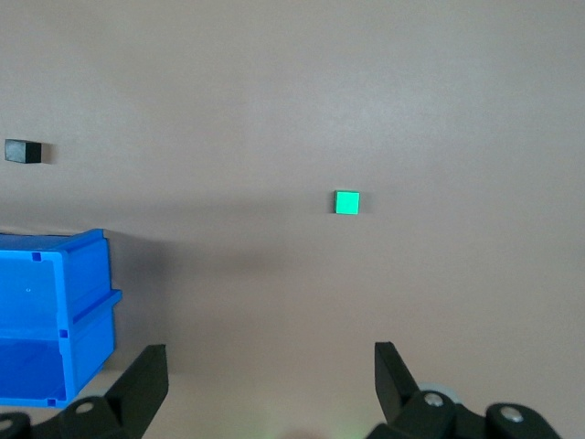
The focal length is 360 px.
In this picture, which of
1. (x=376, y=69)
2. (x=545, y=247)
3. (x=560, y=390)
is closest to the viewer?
(x=376, y=69)

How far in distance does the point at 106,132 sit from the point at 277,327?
0.46 m

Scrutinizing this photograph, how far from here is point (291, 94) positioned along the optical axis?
57.3 centimetres

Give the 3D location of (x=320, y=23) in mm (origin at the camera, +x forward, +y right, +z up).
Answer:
(550, 40, 309)

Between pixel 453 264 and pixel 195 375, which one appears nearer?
pixel 453 264

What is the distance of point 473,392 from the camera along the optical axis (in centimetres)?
65.9

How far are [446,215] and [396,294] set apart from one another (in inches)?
6.45

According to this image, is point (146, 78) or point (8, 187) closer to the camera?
point (146, 78)

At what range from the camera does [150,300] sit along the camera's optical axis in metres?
0.66

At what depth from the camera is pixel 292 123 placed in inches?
22.92

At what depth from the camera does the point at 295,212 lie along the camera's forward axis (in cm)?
61.2

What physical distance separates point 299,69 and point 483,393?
0.67 meters

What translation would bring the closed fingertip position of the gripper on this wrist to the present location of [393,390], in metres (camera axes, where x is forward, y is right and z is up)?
(-0.044, 0.045, 0.002)

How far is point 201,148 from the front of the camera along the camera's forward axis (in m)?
0.60

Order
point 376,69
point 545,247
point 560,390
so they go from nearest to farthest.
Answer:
1. point 376,69
2. point 545,247
3. point 560,390

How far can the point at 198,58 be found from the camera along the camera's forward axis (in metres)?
0.57

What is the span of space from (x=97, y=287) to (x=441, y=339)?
61.8cm

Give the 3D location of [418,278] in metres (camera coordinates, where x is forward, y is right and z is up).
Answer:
(0.623, 0.218, -0.101)

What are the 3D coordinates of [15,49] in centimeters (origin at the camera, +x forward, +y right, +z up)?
(58.2, -46.2, 28.4)

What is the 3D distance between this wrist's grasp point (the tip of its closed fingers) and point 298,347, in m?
0.53

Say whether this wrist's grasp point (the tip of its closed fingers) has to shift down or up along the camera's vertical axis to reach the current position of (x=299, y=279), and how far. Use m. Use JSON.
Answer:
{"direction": "down", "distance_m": 0.045}

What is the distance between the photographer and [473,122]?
22.31 inches

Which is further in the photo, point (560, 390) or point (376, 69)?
point (560, 390)

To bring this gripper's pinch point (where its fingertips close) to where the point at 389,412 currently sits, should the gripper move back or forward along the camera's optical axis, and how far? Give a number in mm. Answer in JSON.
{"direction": "back", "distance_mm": 37}

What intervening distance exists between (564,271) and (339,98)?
1.600 ft

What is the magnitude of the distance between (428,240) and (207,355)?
18.07 inches

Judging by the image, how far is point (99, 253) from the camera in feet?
2.01
